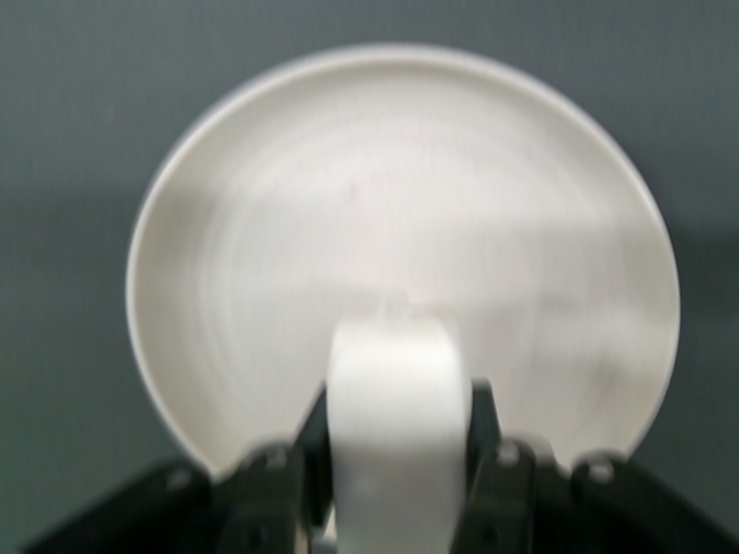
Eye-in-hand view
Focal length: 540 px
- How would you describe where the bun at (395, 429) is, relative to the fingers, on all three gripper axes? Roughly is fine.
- Left 0 cm; up 2 cm; back 3 cm
